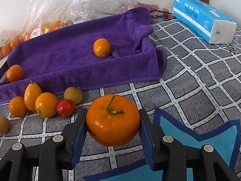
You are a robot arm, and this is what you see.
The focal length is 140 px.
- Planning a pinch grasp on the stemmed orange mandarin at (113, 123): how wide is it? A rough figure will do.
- Approximately 4 cm.
